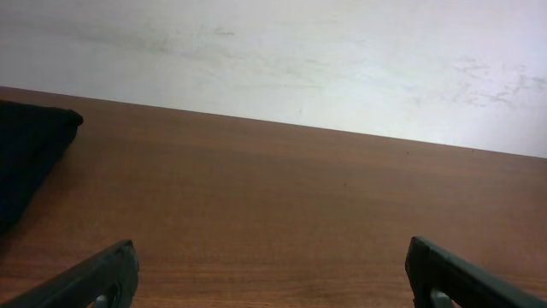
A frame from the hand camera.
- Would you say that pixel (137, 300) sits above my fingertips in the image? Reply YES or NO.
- NO.
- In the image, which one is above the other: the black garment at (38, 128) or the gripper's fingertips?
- In the image, the black garment at (38, 128) is above the gripper's fingertips.
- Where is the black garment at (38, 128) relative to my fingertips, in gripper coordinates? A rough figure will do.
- Move 29 cm to the left, 5 cm down and 24 cm forward.
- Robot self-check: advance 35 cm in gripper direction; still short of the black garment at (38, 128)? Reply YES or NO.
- NO
